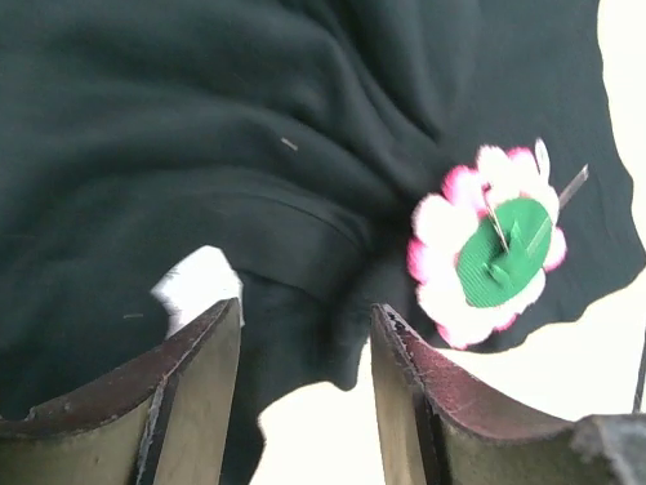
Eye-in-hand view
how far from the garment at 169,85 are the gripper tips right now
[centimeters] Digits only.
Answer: 7.4
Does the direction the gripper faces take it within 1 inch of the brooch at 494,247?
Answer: no
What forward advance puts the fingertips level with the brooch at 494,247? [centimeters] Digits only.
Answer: 2.4
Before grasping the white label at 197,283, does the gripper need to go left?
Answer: yes
